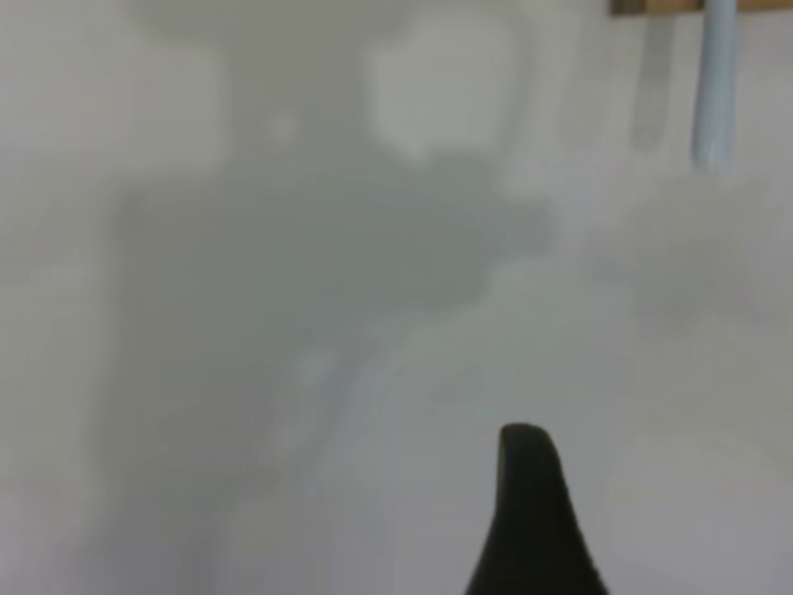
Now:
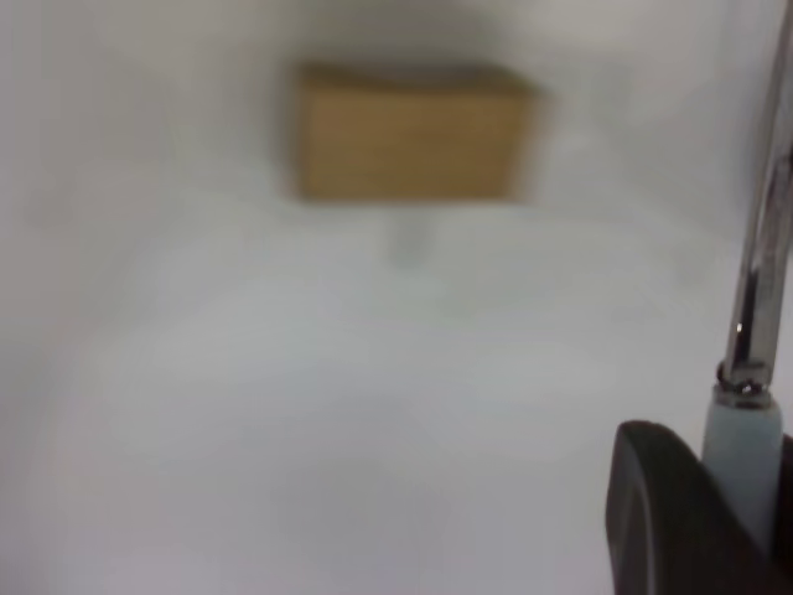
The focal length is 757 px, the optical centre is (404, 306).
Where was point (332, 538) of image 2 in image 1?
[621, 414]
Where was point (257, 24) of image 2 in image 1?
out of view
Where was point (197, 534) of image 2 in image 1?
[507, 405]
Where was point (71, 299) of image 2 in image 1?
[425, 172]
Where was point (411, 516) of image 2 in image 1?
[691, 391]
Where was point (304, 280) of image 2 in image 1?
[601, 149]
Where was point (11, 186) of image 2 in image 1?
[393, 75]
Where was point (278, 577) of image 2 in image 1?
[573, 455]
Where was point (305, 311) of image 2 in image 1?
[601, 178]
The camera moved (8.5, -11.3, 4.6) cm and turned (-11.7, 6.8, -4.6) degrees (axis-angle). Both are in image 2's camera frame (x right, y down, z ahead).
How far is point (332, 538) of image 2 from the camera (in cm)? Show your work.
Same point in image 1: (621, 414)
Lens distortion: small
Without the rotation = (621, 414) rotated by (11.7, -6.8, 4.6) degrees = (522, 271)
Shift in y = 271 - 538 = -267 px
Pixels from centre = 271 - 306 = -35 px
Depth = (focal length * move down - pixels from centre * move ahead) / shift = (757 * (-11.3) - (-35) * 4.6) / (-267) = (-8554.1 - (-161)) / (-267) = -8393.1 / (-267) = 31.4 cm
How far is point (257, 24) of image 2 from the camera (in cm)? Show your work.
Same point in image 1: out of view, so can't triangulate
Estimated depth: about 21.2 cm
